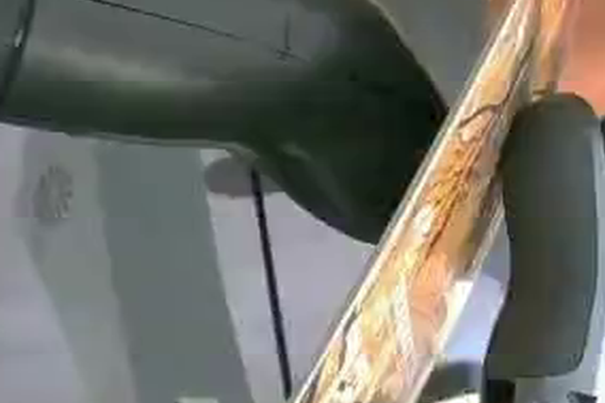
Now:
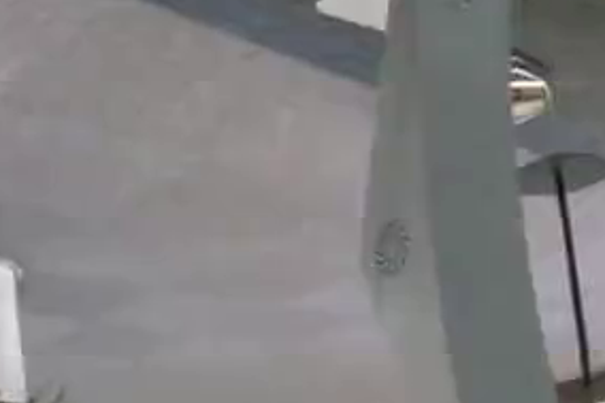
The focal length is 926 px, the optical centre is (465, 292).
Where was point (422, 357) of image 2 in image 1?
[89, 309]
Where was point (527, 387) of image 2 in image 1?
[208, 342]
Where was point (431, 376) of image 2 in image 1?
[102, 336]
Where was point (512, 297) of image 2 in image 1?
[192, 249]
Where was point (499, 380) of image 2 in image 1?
[177, 332]
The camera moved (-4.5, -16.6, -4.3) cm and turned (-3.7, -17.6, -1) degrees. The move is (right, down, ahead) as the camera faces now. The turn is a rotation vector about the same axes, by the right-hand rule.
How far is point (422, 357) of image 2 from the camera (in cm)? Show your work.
In image 1: (89, 309)
Lens distortion: small
Without the rotation = (89, 309) rotated by (3.7, 17.6, 1) degrees = (392, 246)
Shift in y = 246 - 357 = -111 px
Pixels from centre = 246 - 292 = -46 px
Depth = (focal length * move down - pixels from centre * move ahead) / shift = (926 * (-16.6) - (-46) * (-4.3)) / (-111) = (-15371.6 - 197.8) / (-111) = -15569.4 / (-111) = 140.3 cm
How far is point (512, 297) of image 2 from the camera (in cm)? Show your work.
In image 1: (192, 249)
Lens distortion: small
Without the rotation = (192, 249) rotated by (3.7, 17.6, 1) degrees = (485, 189)
Shift in y = 189 - 297 = -108 px
Pixels from centre = 189 - 292 = -103 px
Depth = (focal length * move down - pixels from centre * move ahead) / shift = (926 * (-16.6) - (-103) * (-4.3)) / (-108) = (-15371.6 - 442.9) / (-108) = -15814.5 / (-108) = 146.4 cm
